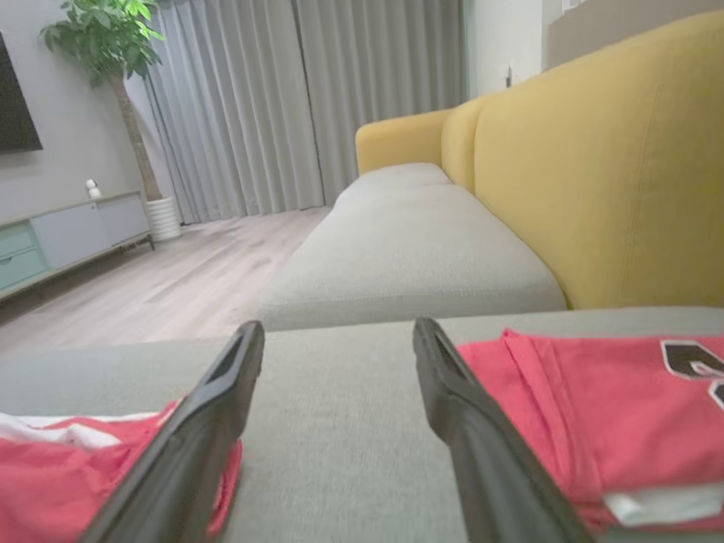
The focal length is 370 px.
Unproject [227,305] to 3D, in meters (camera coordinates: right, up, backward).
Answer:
(-0.599, -0.152, -1.605)

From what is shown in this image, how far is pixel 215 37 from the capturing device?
3.453 meters

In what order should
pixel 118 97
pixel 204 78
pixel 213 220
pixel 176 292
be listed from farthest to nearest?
pixel 213 220 → pixel 204 78 → pixel 118 97 → pixel 176 292

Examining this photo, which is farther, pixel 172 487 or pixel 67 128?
pixel 67 128

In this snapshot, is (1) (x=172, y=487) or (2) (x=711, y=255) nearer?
(1) (x=172, y=487)

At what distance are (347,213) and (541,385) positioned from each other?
104.7 centimetres

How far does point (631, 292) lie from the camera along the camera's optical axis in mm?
540

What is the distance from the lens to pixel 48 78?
8.327ft

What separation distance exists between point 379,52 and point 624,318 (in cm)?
362.9

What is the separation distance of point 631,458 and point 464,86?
3.816 m

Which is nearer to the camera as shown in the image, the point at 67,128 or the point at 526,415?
the point at 526,415

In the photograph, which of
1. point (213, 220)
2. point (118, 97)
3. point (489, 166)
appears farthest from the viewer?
point (213, 220)

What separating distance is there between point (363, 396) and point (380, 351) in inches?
3.17

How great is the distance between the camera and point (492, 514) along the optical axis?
0.058 metres

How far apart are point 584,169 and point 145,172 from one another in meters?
3.543

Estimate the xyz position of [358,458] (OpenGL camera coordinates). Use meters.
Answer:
(-0.002, -0.129, -0.248)

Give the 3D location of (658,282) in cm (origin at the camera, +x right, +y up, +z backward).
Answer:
(39.8, -1.5, -52.0)

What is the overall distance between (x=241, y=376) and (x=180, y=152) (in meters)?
4.372

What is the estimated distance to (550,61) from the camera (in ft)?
5.256

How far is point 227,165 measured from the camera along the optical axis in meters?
3.849

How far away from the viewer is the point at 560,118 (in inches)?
27.19

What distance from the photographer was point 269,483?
23.5 cm

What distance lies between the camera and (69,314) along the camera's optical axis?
1.770m
